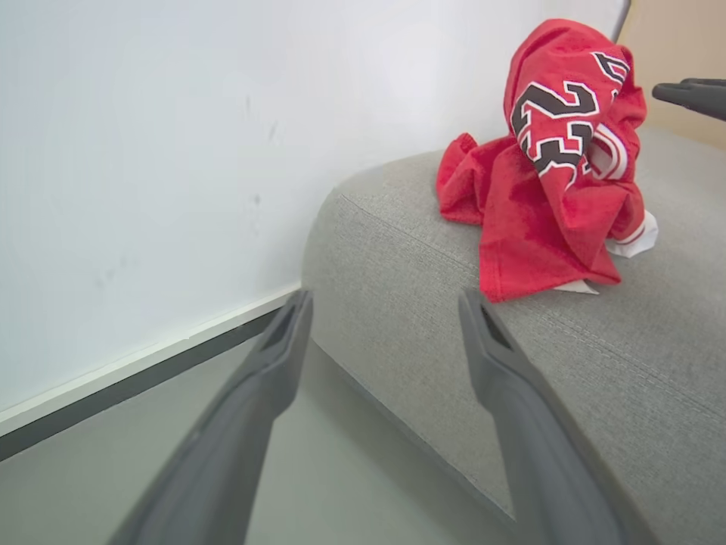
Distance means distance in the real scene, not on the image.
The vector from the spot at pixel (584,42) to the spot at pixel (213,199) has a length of four hundred forty-seven millimetres.
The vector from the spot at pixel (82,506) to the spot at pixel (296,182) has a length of five hundred three millimetres.
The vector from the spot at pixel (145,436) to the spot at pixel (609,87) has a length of six hundred fifty-seven millimetres.
